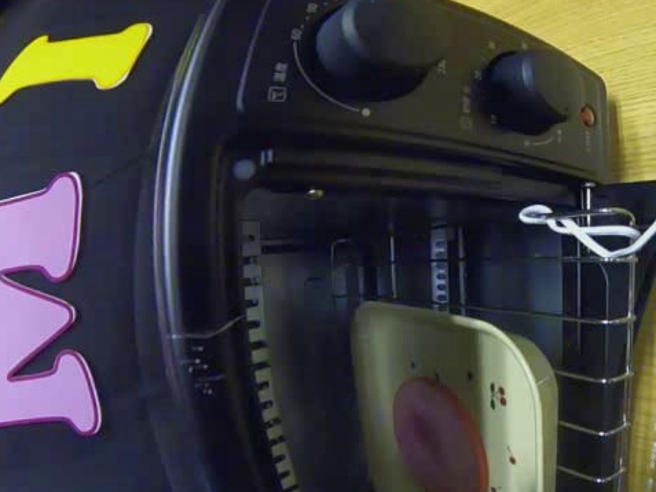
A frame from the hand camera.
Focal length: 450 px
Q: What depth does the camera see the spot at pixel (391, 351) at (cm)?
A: about 22.4 centimeters
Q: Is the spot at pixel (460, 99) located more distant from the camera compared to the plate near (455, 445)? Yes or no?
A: no
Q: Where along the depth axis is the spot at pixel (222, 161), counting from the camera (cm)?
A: about 10.6 centimeters
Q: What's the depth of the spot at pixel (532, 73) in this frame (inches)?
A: about 5.1 inches
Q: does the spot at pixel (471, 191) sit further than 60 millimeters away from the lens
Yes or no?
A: yes
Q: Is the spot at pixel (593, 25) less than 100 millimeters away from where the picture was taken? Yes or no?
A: no
